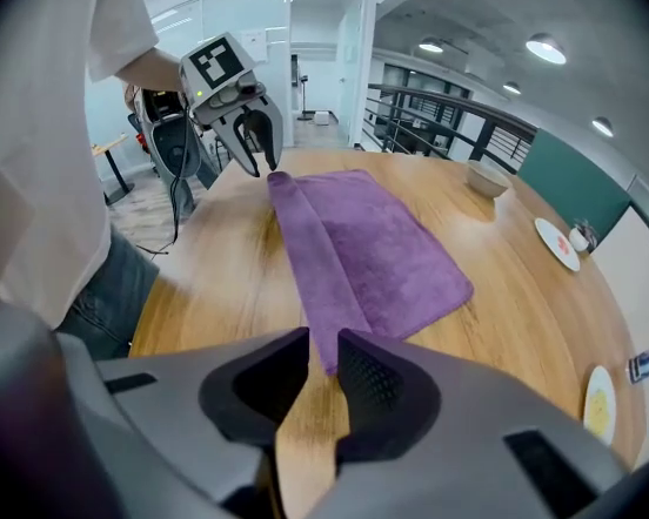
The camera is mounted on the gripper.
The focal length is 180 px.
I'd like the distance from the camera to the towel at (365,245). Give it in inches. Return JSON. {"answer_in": 8.2}
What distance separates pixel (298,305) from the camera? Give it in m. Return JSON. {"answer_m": 0.166}
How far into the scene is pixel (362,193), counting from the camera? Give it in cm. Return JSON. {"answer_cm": 27.7}
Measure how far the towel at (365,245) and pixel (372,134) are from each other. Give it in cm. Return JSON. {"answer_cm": 306.6}
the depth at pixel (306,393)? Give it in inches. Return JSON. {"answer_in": 4.8}
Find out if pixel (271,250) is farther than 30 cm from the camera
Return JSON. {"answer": false}
